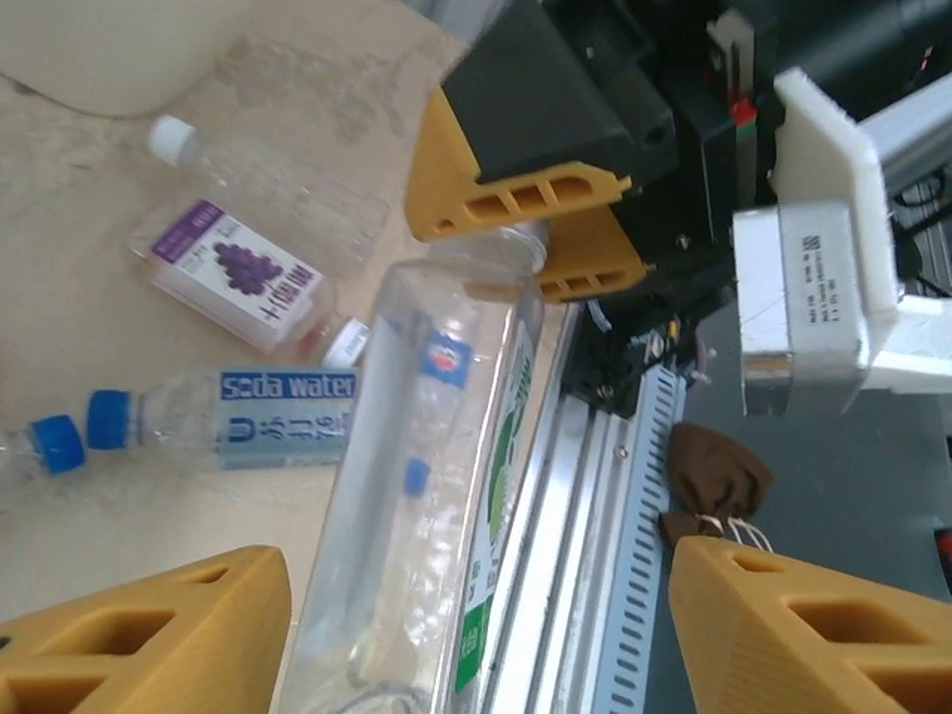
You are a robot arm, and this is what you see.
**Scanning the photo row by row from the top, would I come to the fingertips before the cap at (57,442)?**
No.

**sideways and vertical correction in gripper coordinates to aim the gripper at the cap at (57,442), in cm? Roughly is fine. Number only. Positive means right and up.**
[-22, -10]

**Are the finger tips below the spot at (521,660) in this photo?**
No.

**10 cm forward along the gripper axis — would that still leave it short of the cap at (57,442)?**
Yes.

